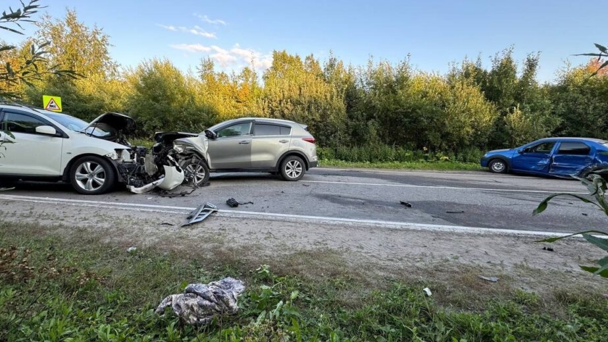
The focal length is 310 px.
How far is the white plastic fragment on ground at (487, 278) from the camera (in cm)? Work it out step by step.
Edges: (478, 277), (499, 279)
Physical size ≈ 19.9 cm
Size in the image = √((499 − 478)² + (279 − 277)²) = 21 px
Distance = focal length × physical size ÷ size in the image = 310 × 19.9 ÷ 21 = 293.8 cm
